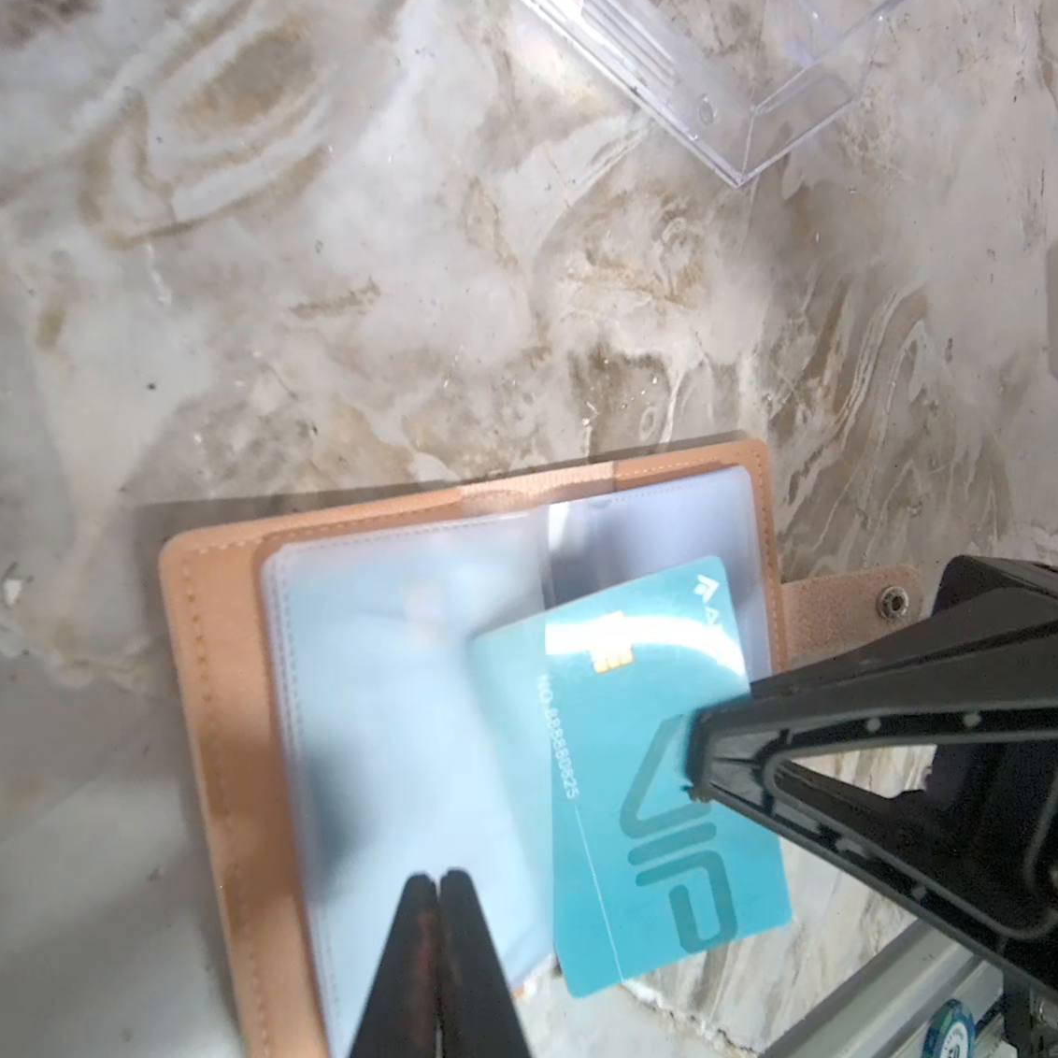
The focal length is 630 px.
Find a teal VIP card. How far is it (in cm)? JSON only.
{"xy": [668, 875], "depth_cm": 13.9}
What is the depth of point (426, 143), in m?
0.126
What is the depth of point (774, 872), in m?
0.144
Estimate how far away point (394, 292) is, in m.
0.123
